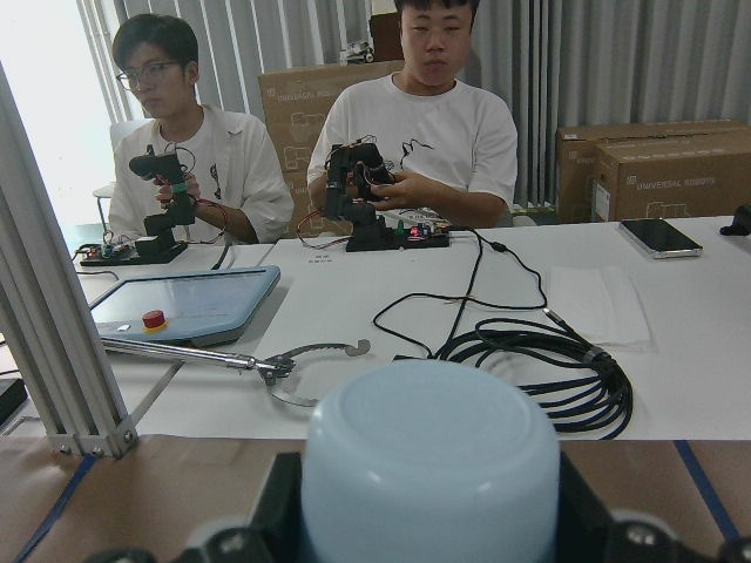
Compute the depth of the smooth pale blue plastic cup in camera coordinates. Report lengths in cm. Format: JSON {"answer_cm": 10.9}
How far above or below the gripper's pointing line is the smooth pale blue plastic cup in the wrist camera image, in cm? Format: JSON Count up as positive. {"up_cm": 2.7}
